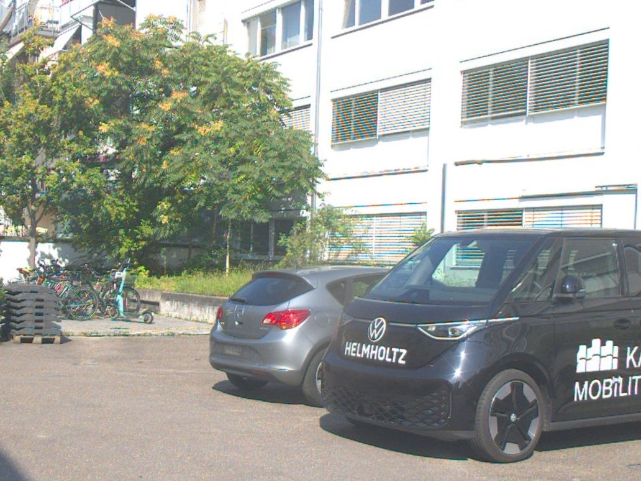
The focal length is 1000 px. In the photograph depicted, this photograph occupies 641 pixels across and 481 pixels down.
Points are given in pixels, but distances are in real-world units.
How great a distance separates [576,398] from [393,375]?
1.62m

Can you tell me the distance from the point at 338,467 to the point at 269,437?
39.8 inches

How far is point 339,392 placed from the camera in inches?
347

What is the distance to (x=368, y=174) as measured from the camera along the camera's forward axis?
26.7 m

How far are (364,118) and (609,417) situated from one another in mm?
20913

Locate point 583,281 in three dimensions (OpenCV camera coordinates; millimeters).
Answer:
(2398, 360, 9465)

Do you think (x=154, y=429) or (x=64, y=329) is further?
(x=64, y=329)

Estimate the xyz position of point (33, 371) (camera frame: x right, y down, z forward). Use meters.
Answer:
(-3.76, 1.64, 12.86)

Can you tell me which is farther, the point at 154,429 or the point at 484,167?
the point at 484,167

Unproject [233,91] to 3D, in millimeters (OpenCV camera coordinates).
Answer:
(-2291, -3728, 26325)

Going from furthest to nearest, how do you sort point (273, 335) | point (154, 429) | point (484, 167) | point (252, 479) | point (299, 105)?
point (299, 105)
point (484, 167)
point (273, 335)
point (154, 429)
point (252, 479)

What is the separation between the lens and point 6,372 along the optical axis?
40.5 ft

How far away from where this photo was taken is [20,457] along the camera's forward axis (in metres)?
7.18

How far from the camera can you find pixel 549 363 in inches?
336

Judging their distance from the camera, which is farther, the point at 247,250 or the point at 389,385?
the point at 247,250

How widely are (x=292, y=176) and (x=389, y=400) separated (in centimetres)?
1641

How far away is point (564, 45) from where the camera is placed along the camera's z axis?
69.9 ft

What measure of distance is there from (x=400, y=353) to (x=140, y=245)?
63.8 feet

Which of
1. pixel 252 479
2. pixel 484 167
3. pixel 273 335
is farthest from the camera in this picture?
pixel 484 167

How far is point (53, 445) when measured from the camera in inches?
303

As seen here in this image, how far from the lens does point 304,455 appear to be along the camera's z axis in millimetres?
7931

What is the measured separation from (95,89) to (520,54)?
10.6 m

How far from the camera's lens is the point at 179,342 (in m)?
18.1
